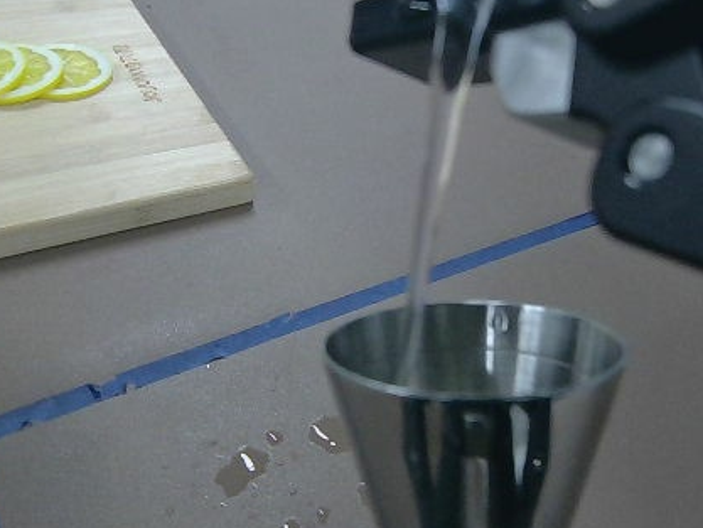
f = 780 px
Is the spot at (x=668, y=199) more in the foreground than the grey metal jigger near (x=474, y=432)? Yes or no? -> Yes
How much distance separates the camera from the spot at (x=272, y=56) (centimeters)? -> Approx. 54.2 cm
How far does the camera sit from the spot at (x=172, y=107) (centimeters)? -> Approx. 44.8 cm
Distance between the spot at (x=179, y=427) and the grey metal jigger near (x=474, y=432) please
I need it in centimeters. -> Approx. 22.3 cm
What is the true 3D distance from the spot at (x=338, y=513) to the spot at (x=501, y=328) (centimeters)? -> Approx. 16.2 cm
